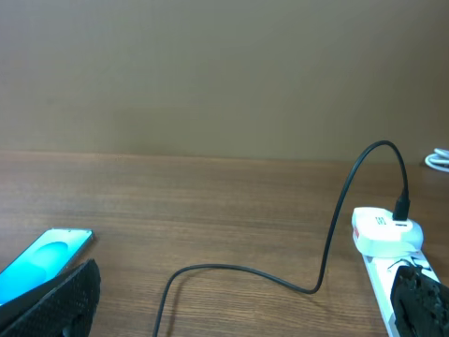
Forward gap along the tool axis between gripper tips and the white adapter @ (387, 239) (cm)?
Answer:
Around 19.6 centimeters to go.
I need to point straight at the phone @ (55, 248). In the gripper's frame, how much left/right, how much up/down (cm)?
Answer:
Aligning the claw with the phone @ (55, 248) in the gripper's frame takes 23.8 centimeters to the left and 17.5 centimeters down.
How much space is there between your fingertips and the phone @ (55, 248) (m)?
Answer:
Close to 0.371 meters.
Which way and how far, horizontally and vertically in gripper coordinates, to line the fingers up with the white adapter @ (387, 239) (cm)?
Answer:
The in-plane displacement from the gripper axis to the white adapter @ (387, 239) amounts to 15.2 centimeters to the right and 13.6 centimeters down.
